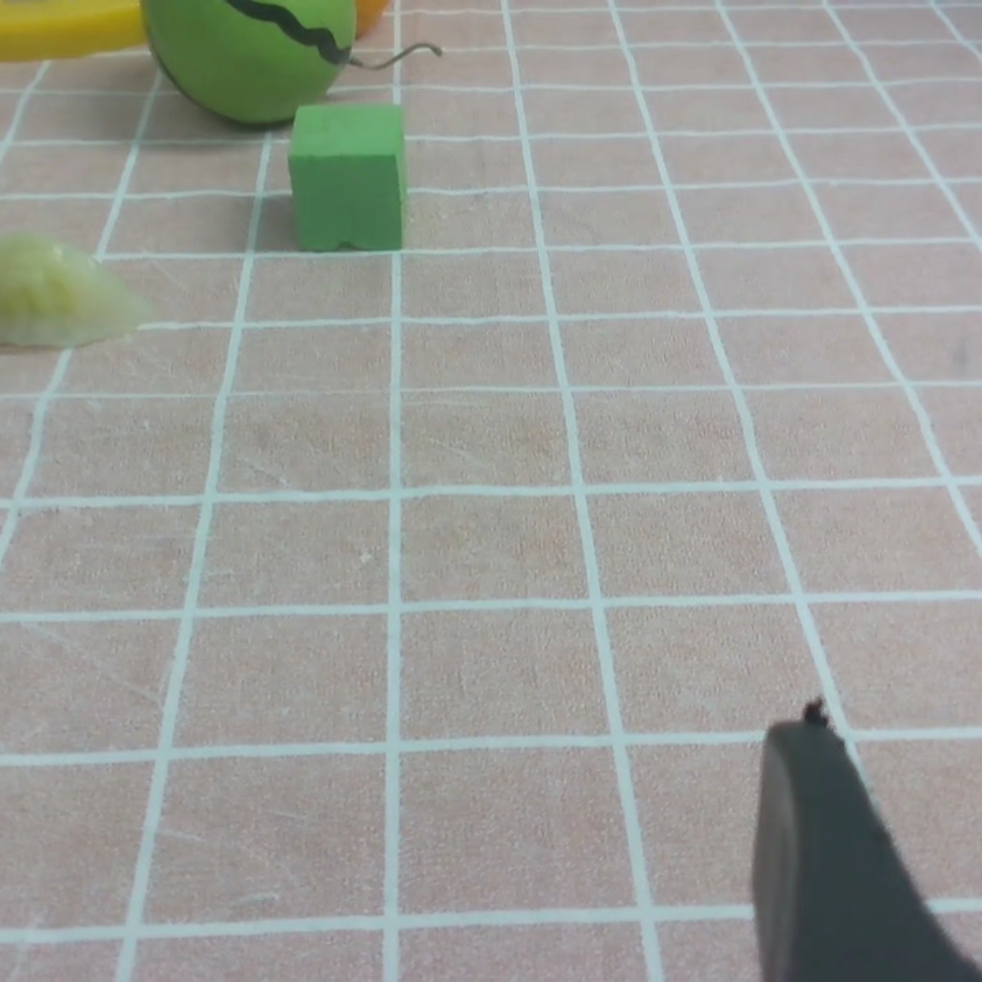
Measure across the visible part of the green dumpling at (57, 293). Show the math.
Physical size: about 3.2 cm
Edges: (55, 348), (59, 242)
Size in pixels = sqrt((59 - 55)^2 + (348 - 242)^2) = 106 px
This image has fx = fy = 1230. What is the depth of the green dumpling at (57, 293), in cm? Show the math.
Depth = focal length * physical size / size in pixels = 1230 * 3.2 / 106 = 37.1 cm
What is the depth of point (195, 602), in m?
0.30
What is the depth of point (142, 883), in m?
0.25
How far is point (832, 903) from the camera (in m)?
0.09
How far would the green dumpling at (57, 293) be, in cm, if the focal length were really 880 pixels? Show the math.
Depth = focal length * physical size / size in pixels = 880 * 3.2 / 106 = 26.6 cm
